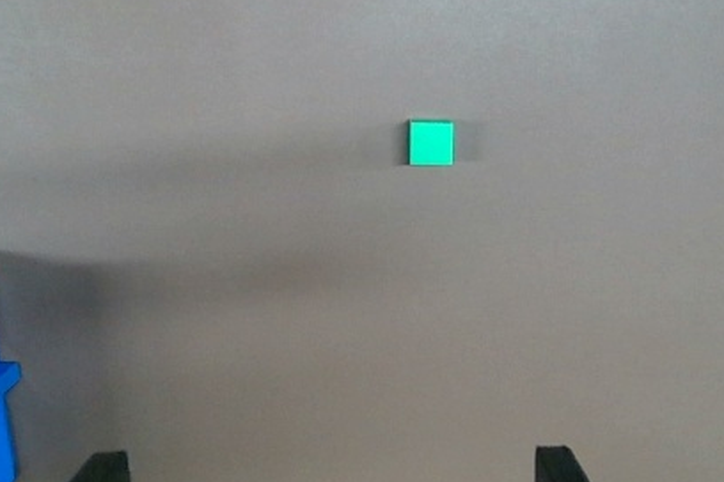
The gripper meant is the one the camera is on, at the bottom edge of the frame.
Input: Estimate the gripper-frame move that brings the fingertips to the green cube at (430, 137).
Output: right 5 cm, then up 7 cm, then forward 41 cm
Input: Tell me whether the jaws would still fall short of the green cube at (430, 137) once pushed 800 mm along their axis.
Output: no
